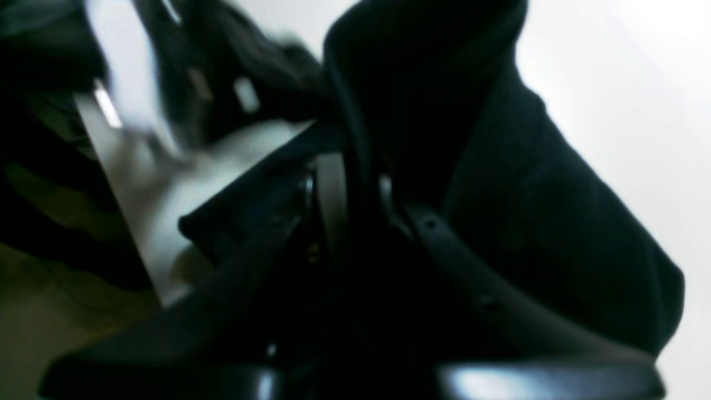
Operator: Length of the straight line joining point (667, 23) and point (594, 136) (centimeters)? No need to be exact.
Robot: 13 cm
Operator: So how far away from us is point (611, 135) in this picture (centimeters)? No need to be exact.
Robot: 21 cm
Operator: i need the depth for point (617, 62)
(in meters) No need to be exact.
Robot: 0.23 m
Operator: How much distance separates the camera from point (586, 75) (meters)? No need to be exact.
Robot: 0.23 m
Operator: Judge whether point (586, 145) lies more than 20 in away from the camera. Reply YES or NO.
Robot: NO
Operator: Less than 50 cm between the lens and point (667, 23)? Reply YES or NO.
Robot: YES
